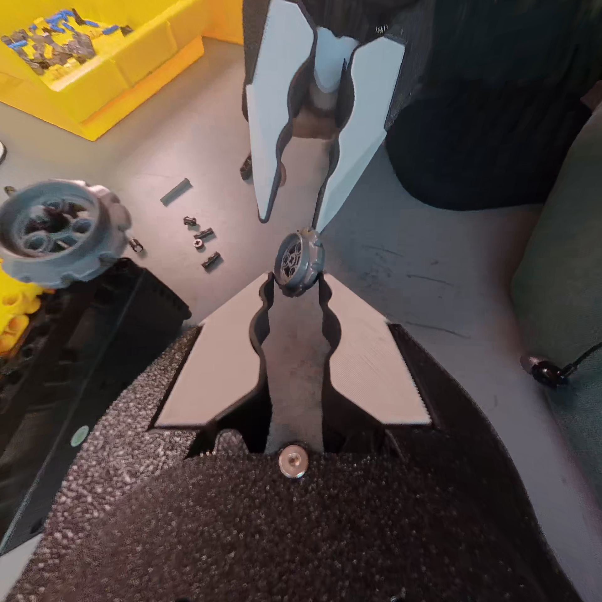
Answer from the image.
Operator: The spot at (x=311, y=408) is how far from the camera?
a: 9.6 cm b: 24.6 cm c: 15.4 cm
Robot: c
Operator: What is the depth value of the spot at (x=257, y=410)?
a: 7.1 cm b: 13.2 cm
Robot: a
Operator: Nearer to camera: the spot at (x=17, y=112), or the spot at (x=599, y=551)?
a: the spot at (x=17, y=112) b: the spot at (x=599, y=551)
Robot: b
